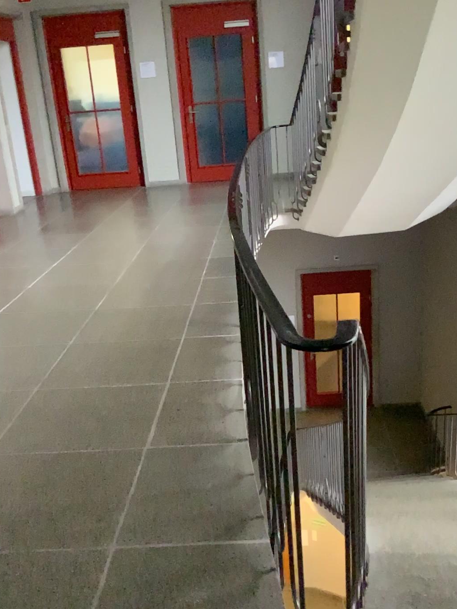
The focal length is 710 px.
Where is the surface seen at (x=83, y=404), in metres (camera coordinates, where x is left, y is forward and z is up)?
(0.71, 3.44, -0.49)

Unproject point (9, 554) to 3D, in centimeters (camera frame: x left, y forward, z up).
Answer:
(73, 235, -84)

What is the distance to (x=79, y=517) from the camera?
8.28 ft

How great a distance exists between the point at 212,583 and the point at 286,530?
55cm

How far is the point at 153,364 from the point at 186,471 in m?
1.15

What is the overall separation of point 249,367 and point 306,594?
35.5 inches

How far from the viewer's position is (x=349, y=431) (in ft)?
5.77

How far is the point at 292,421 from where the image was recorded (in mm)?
1614

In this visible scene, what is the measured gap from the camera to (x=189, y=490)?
2.65 m

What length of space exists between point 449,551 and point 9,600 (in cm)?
232

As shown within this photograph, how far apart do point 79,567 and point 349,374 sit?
1156 mm

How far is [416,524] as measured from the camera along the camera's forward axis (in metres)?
4.42

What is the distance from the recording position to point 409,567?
107 inches

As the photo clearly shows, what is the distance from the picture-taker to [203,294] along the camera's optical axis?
16.4 feet

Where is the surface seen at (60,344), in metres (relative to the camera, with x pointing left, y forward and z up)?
(1.01, 4.26, -0.24)

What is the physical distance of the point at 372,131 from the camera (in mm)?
5024

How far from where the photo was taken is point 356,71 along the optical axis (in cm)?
452
